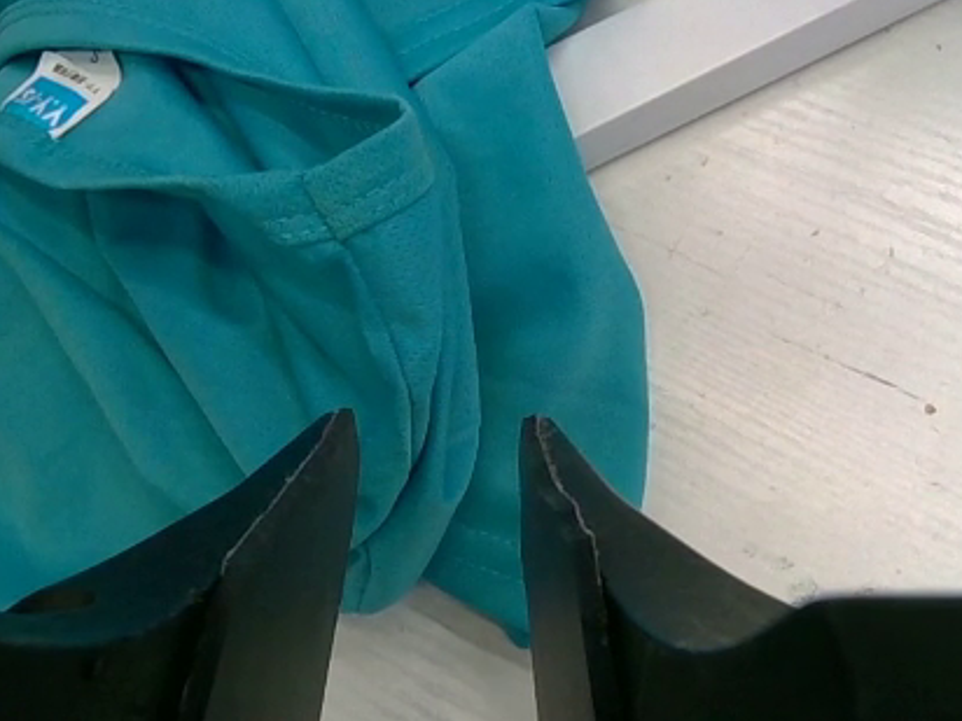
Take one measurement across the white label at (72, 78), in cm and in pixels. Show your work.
Physical span ≈ 2.2 cm
Edges: (37, 125), (92, 52)
Span in the image = √((92 - 37)² + (125 - 52)²) = 91 px
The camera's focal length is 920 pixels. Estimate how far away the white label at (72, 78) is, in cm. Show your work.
Distance from the camera = focal length · physical span / span in the image = 920 · 2.2 / 91 = 22.2 cm
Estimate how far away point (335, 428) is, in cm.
13.5
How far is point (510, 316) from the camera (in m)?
0.215
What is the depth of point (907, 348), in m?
0.228
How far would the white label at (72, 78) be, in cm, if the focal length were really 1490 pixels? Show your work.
Distance from the camera = focal length · physical span / span in the image = 1490 · 2.2 / 91 = 36.0 cm
